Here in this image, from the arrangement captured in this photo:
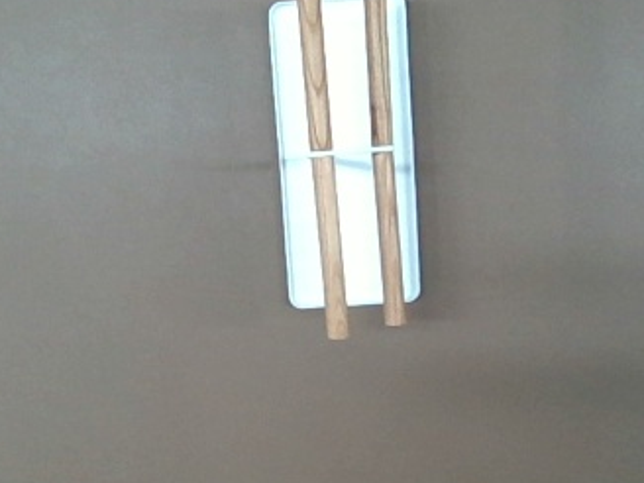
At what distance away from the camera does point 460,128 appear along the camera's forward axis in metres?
0.61

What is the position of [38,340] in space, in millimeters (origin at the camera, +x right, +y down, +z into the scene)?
(-240, 84, 633)

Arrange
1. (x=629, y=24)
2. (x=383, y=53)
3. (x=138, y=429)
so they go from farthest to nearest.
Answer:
(x=138, y=429) > (x=629, y=24) > (x=383, y=53)

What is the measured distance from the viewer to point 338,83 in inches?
22.97

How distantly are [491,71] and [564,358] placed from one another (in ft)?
0.78

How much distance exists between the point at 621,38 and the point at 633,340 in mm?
238

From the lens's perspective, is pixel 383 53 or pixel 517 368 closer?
pixel 383 53

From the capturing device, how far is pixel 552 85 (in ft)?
1.98

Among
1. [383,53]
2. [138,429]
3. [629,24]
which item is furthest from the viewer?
[138,429]

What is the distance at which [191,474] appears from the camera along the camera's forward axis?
63.9cm

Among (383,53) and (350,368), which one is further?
(350,368)

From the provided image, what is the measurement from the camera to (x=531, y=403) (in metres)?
0.62

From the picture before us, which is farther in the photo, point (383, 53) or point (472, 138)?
point (472, 138)

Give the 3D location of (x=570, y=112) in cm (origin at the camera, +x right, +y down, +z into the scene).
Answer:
(19.3, -9.9, 60.4)

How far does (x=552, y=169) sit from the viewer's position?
60.8 centimetres

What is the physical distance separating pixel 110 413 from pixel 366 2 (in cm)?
38.9

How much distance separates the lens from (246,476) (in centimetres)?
63.8

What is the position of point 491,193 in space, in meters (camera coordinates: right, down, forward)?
(0.135, -0.037, 0.611)

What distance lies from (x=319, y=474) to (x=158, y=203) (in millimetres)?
264

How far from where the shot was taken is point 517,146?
1.993ft

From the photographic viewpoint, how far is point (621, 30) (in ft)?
1.96

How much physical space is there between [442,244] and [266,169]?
6.06 inches

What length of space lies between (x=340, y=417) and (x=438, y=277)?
142 mm
